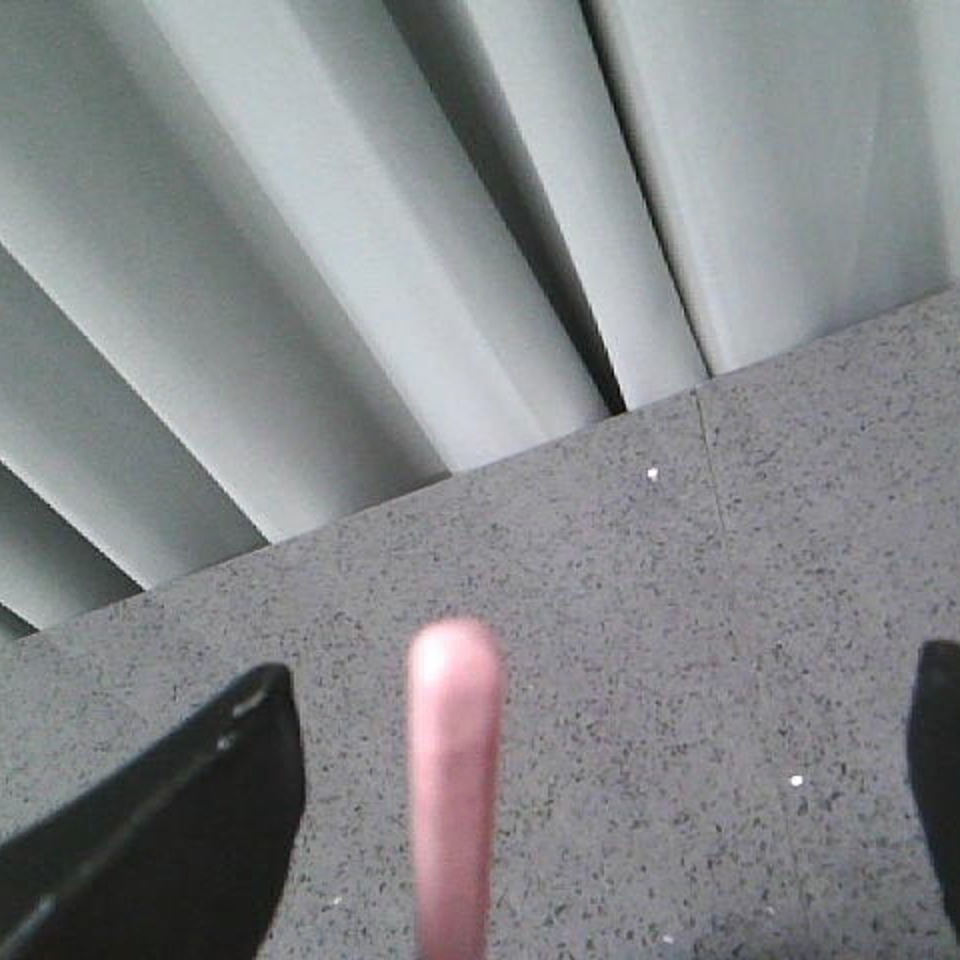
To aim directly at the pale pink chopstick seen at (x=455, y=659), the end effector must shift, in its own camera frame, up.
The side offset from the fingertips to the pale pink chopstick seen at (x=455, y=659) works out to 14mm left.
